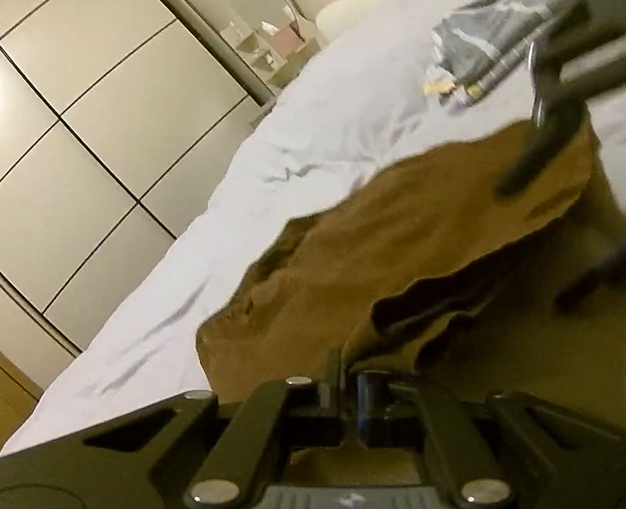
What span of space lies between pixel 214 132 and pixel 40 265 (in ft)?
3.808

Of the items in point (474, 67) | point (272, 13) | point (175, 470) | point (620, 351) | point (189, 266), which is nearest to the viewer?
point (175, 470)

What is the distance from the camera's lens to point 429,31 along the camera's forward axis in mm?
667

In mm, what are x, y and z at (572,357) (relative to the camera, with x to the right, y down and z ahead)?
(119, 48, 187)

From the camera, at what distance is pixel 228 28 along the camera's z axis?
2.253 meters

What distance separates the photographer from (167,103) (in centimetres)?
231.2

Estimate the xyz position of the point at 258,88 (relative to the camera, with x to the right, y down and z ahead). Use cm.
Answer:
(-32.2, -93.2, 250.7)

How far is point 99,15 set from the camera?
213.4cm

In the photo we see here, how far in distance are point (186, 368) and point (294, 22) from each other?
1.847 m

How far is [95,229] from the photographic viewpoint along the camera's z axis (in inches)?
86.41

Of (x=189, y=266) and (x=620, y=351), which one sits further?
(x=189, y=266)

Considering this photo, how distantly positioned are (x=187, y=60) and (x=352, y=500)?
2637 millimetres

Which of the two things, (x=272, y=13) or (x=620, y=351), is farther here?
(x=272, y=13)

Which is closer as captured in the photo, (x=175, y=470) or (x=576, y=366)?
(x=175, y=470)

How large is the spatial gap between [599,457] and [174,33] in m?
2.716

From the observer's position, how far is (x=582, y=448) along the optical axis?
0.064 metres

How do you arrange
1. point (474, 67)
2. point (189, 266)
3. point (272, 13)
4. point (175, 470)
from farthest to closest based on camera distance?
1. point (272, 13)
2. point (189, 266)
3. point (474, 67)
4. point (175, 470)

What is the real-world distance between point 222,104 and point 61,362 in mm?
1616

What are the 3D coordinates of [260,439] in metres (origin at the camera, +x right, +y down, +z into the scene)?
(-0.010, 0.033, 0.078)

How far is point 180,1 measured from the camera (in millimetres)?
2312

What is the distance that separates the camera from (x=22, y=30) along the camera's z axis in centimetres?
196.1

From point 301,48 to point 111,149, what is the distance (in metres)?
1.090

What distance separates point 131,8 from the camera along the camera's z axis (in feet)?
7.236
